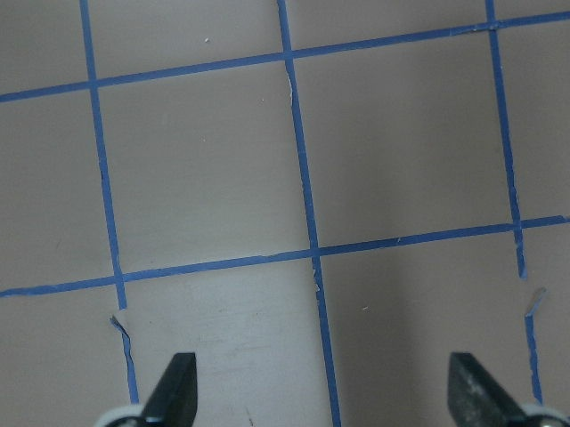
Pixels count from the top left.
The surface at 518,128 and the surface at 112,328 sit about 54.5 centimeters from each other.
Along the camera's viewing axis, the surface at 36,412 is 50.8 centimeters out.
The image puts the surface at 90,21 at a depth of 49.9 centimeters.
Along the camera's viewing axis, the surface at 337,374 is 49.6 centimeters out.
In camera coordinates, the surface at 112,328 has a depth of 50.3 centimeters.
